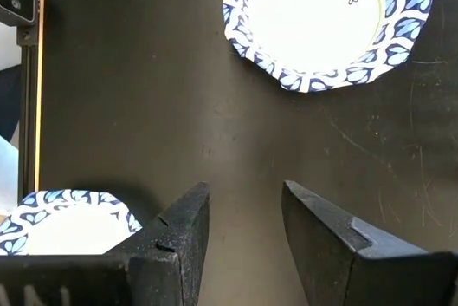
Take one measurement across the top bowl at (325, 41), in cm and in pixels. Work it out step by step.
Actual size ~ 15.5 cm
Edge pixels: (231, 43), (413, 43)
Size in pixels = 413 - 231 = 182 px
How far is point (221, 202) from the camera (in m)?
0.295
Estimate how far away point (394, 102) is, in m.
0.280
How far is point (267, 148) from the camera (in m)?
0.291
